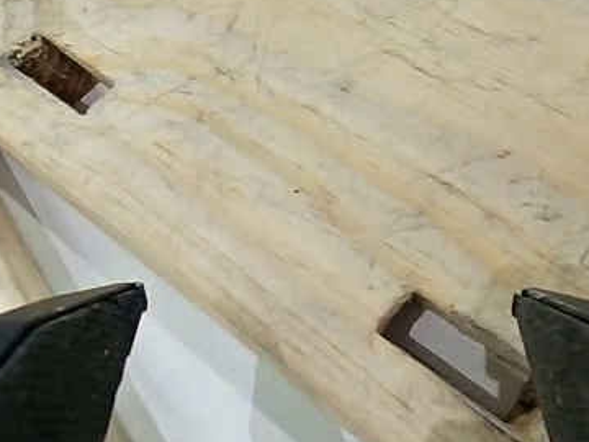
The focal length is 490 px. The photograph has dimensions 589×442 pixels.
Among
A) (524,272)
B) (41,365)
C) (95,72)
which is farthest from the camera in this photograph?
(95,72)

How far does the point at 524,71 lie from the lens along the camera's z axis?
0.413 ft

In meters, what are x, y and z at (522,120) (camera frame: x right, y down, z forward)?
(0.056, -0.025, 0.120)

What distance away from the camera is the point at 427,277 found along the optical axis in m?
0.106

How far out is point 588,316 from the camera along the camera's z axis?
6.9 centimetres

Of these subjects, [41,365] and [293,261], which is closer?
[41,365]

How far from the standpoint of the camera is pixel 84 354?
8.2 centimetres

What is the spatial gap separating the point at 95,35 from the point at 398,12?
8.9 cm

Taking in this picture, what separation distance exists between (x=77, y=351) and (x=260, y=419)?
69 millimetres

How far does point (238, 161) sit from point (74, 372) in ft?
0.217

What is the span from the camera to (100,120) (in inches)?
5.64

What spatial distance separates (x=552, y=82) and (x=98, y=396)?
123mm

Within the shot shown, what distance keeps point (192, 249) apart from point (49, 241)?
75 millimetres

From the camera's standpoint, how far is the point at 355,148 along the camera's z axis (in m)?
0.124

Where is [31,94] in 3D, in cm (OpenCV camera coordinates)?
(-7.5, -3.5, 15.6)

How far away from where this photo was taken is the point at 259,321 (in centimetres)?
10.8

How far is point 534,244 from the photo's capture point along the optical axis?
0.345ft

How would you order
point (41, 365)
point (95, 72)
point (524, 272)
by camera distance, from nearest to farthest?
1. point (41, 365)
2. point (524, 272)
3. point (95, 72)

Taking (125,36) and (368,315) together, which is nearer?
(368,315)

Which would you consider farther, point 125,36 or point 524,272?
point 125,36

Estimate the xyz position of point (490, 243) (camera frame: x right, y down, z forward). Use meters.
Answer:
(0.044, 0.005, 0.107)

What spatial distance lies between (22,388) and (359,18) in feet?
0.397

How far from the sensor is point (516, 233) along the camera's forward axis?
10.7cm
